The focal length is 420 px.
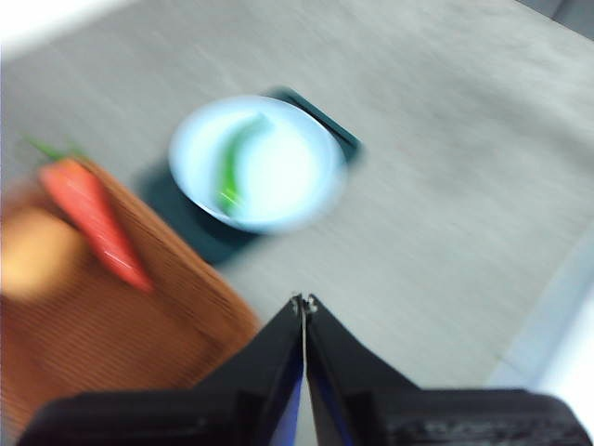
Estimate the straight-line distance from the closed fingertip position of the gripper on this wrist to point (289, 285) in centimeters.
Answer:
33.5

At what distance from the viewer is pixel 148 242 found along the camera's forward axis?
42.5 centimetres

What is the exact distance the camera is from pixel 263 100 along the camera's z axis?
0.585 metres

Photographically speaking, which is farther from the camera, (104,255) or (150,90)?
(150,90)

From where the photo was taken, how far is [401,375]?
0.084 m

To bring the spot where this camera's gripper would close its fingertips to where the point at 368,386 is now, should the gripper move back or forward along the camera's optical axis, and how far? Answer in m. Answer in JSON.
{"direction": "back", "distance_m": 0.054}

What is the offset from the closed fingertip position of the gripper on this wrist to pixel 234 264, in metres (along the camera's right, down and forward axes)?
(-0.078, 0.019, 0.340)

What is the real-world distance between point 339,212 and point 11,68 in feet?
1.668

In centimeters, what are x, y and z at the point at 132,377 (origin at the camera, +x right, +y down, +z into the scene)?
(-15.8, 14.2, 39.1)

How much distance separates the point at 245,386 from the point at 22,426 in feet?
1.137

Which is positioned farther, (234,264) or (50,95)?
(50,95)

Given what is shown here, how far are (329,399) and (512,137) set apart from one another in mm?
629

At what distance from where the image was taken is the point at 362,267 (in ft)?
1.589

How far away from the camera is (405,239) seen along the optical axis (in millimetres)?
509

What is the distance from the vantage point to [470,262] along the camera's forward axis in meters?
0.501

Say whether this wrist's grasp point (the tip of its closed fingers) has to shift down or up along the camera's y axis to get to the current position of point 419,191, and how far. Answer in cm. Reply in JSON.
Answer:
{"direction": "up", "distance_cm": 6.8}

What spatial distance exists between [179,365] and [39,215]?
0.201 meters

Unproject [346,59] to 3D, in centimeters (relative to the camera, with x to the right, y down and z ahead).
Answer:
(6.8, -26.1, 67.4)

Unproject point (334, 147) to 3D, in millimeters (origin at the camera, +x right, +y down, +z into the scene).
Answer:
(42, -104, 571)

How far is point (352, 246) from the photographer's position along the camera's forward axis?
49.7 cm

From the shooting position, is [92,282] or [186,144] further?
[186,144]

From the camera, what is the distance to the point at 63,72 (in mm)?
604

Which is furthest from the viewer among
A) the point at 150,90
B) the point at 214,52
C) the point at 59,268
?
the point at 214,52

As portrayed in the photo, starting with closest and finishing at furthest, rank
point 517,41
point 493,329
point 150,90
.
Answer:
point 493,329 → point 150,90 → point 517,41

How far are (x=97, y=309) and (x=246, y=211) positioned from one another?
0.620 feet

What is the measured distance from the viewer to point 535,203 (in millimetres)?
556

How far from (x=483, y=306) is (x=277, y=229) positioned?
24.9 centimetres
